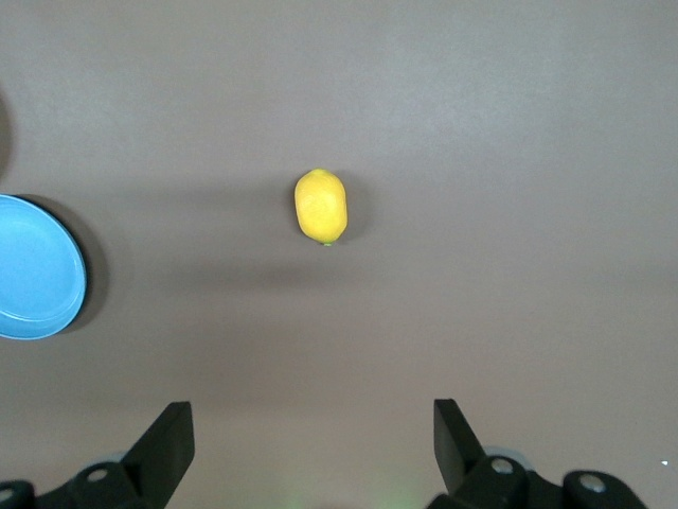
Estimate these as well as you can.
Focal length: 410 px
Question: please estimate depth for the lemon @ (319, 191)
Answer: The lemon @ (319, 191) sits about 452 mm away.

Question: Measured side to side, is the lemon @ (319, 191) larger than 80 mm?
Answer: no

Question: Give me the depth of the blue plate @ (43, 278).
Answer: The depth is 538 mm.

